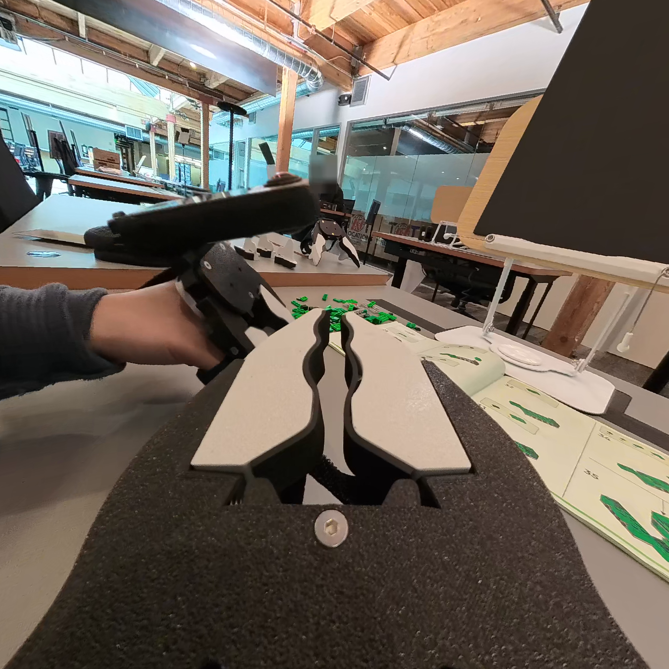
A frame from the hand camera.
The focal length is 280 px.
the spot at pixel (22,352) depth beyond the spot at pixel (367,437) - 9 cm
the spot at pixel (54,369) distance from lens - 17 cm
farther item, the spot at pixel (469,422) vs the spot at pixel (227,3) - the spot at pixel (227,3)
